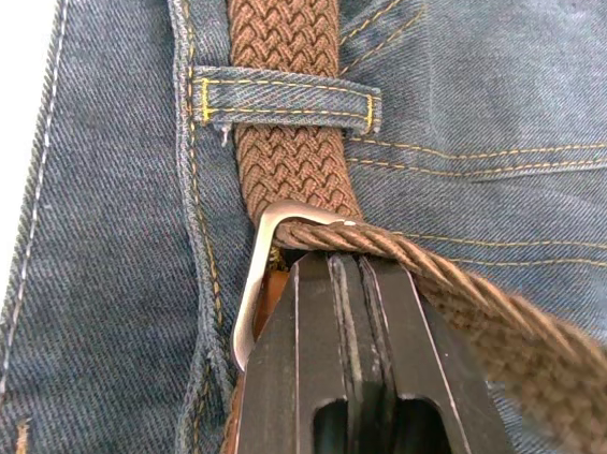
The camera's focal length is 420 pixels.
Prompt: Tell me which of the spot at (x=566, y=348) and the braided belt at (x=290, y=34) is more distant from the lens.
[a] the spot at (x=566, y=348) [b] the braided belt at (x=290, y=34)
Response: [b]

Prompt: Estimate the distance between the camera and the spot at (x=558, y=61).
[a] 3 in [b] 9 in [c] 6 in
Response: [c]

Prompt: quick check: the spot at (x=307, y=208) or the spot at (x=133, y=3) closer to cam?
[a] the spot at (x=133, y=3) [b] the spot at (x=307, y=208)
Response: [b]

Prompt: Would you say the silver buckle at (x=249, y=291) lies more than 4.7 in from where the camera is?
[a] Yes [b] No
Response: [b]

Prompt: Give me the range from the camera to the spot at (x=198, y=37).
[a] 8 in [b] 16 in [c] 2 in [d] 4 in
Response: [d]

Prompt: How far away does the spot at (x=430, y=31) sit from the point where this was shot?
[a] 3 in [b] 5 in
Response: [b]

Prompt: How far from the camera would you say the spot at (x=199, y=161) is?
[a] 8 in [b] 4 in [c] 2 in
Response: [b]

